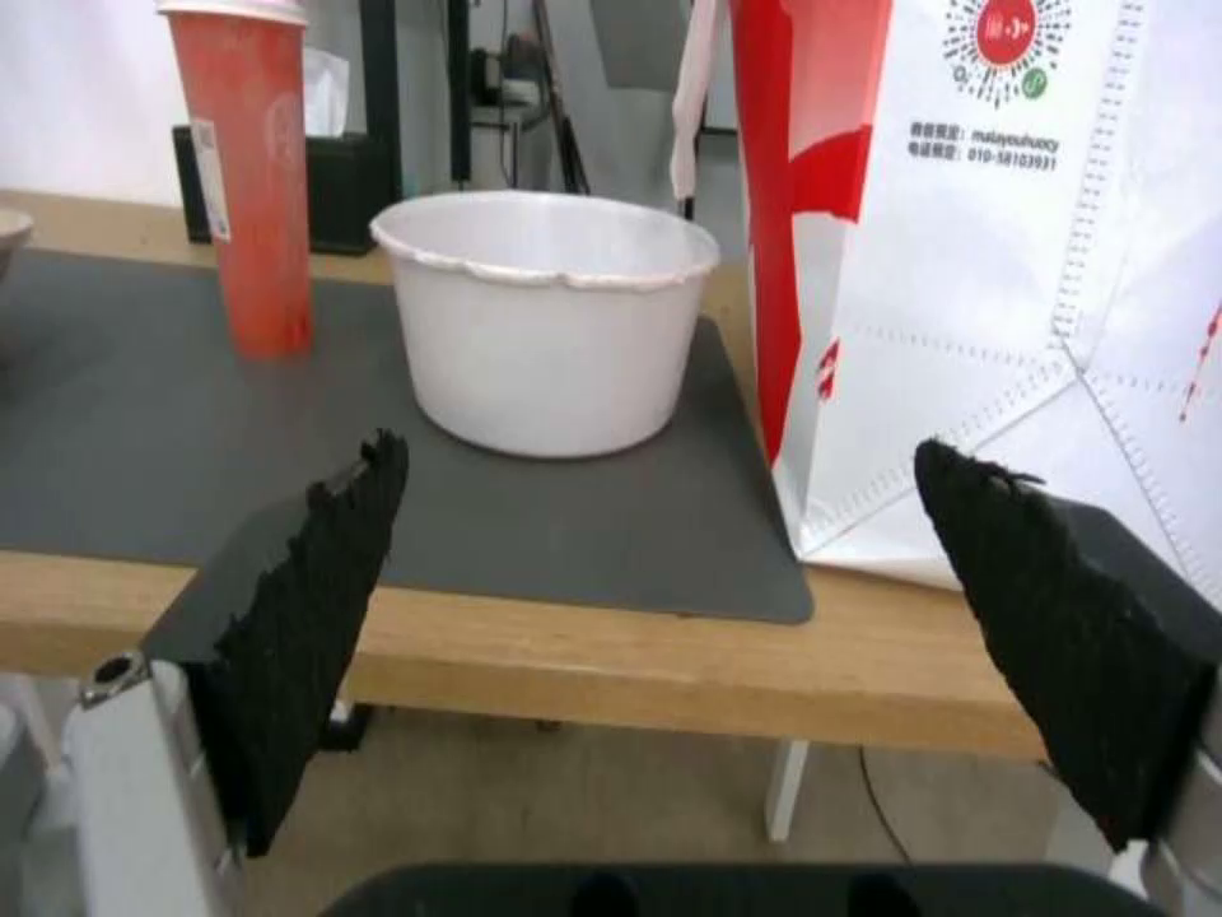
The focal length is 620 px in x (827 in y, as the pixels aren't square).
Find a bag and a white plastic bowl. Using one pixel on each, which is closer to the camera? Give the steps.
Bag: pixel (1017, 283), depth ≈ 28.2 cm
White plastic bowl: pixel (547, 317), depth ≈ 34.7 cm
Compare the depths: 28.2 < 34.7
Answer: bag
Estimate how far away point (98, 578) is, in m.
0.28
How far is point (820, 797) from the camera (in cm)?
122.8
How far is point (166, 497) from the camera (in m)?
0.33
